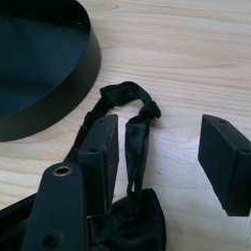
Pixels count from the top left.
Quick one: depth of pixel column 244, row 164?
[A] 70 mm
[B] 34 mm
[A] 70 mm
Along the viewing direction, how far away is the black oval tray near column 45, row 110?
[A] 78 mm
[B] 35 mm
[C] 375 mm
[D] 171 mm
[D] 171 mm
Please tell me the depth of pixel column 218, row 33 as seen from the camera.
[A] 58 mm
[B] 133 mm
[C] 88 mm
[D] 203 mm
[D] 203 mm
What's the z-distance of pixel column 37, row 223 from the camera?
[A] 53 mm
[B] 87 mm
[A] 53 mm
